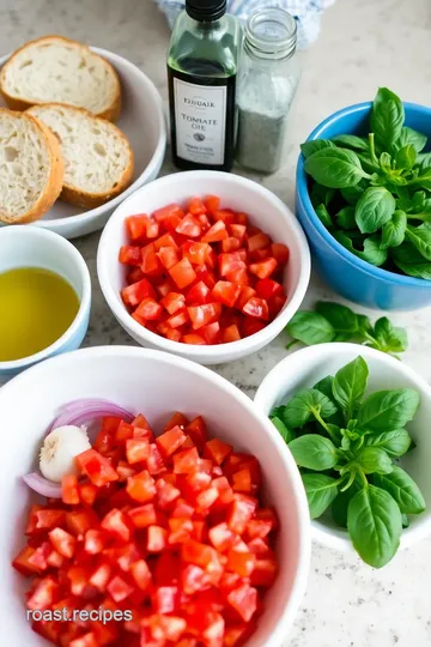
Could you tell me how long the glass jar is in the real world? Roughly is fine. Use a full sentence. The span of the glass jar along its longest direction is 11 cm.
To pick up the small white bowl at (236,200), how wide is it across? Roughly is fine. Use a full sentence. The estimated width of the small white bowl at (236,200) is 14 cm.
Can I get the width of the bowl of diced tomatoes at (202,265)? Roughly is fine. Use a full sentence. To fit around the bowl of diced tomatoes at (202,265), the fingers should spread 14 cm.
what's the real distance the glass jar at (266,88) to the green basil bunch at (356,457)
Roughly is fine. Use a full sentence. The Euclidean distance from the glass jar at (266,88) to the green basil bunch at (356,457) measures 27 cm.
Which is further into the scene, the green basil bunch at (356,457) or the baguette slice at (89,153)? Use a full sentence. Ranking the green basil bunch at (356,457) and the baguette slice at (89,153) by depth, the farther comes out as the baguette slice.
